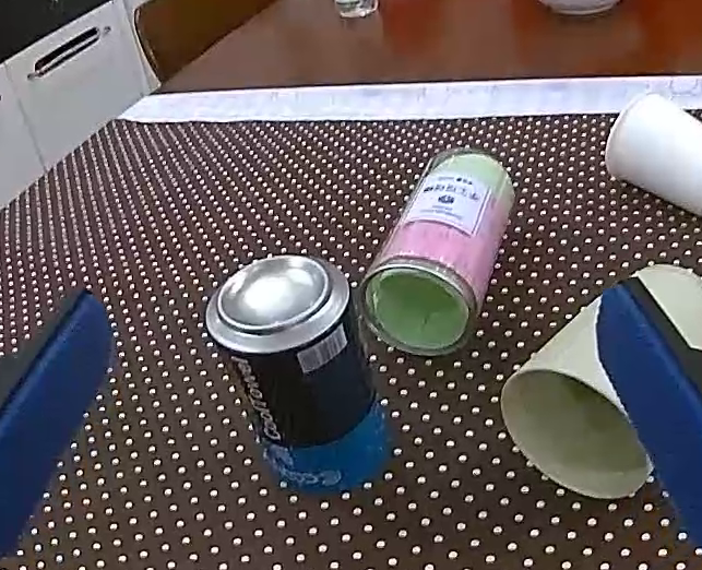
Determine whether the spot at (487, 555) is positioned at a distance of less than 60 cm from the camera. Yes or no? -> Yes
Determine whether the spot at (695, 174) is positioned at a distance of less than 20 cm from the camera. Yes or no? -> No
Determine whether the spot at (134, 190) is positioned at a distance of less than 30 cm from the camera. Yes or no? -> No
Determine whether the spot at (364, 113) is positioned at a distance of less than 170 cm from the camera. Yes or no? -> Yes
